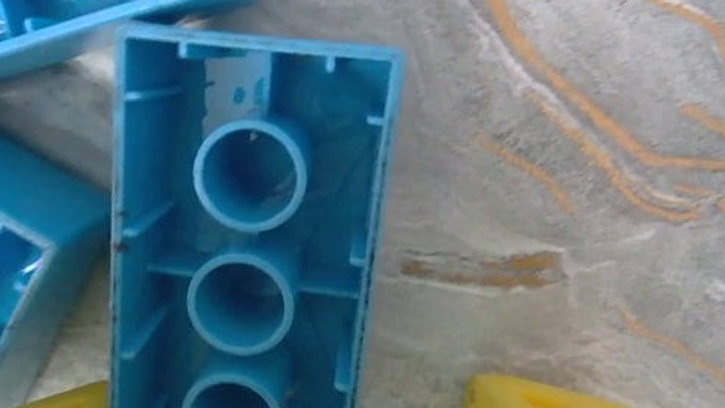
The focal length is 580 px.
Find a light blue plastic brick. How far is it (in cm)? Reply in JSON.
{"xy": [304, 115], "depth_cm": 8.0}
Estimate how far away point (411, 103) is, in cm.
8.5
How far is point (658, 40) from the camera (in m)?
0.079
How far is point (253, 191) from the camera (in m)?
0.080
